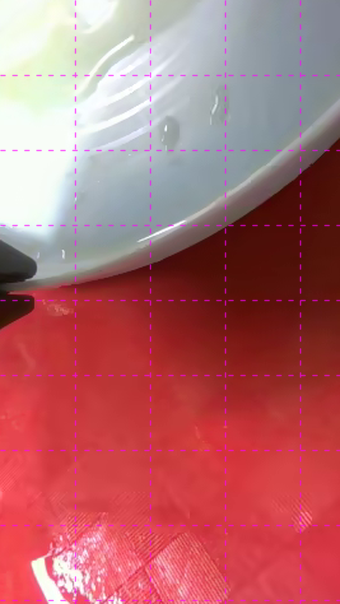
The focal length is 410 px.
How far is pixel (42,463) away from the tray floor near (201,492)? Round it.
around 4 cm

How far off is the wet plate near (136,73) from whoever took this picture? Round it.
around 11 cm

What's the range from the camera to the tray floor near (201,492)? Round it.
around 8 cm

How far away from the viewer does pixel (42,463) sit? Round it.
around 10 cm

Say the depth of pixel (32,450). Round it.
around 10 cm

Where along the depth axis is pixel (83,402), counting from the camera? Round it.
around 10 cm

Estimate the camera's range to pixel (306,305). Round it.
around 8 cm

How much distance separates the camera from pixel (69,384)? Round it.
around 10 cm

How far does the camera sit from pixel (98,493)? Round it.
around 9 cm

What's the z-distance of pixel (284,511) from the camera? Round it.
around 7 cm

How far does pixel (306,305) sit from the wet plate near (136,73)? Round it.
around 8 cm

